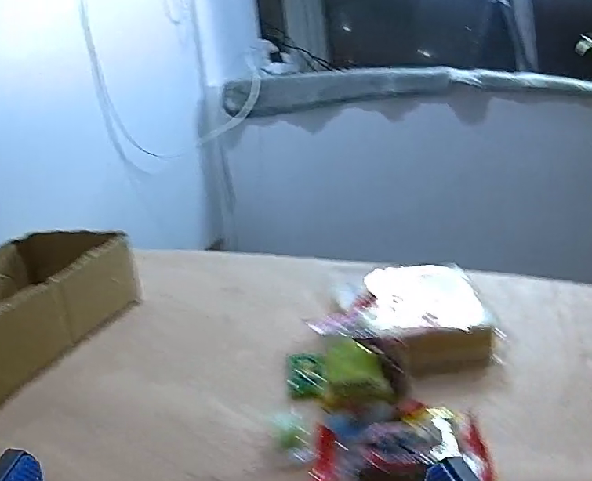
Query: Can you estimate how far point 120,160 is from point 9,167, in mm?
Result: 217 millimeters
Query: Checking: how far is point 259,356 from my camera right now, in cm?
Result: 33.2 centimeters
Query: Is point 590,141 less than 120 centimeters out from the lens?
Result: yep
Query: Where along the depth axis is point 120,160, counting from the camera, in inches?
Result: 27.8 inches
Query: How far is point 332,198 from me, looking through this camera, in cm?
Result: 91.3 centimeters
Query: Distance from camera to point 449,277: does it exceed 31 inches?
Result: nope
